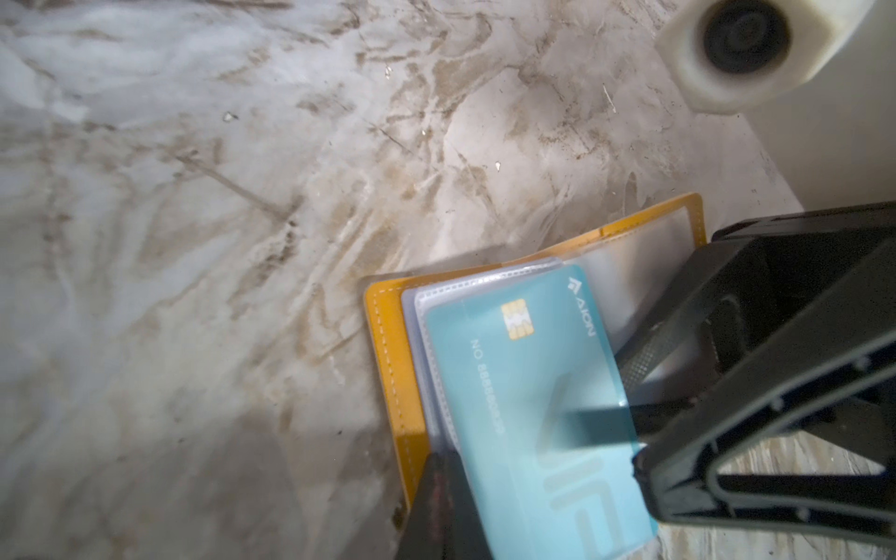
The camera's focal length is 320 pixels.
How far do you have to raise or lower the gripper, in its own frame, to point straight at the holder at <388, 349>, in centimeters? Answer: 3.0cm up
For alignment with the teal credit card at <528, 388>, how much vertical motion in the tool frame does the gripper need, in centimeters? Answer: 2.2cm up
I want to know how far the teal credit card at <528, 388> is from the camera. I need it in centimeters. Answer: About 9.5cm
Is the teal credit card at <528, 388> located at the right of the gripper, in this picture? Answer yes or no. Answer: Yes
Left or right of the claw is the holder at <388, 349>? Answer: Left
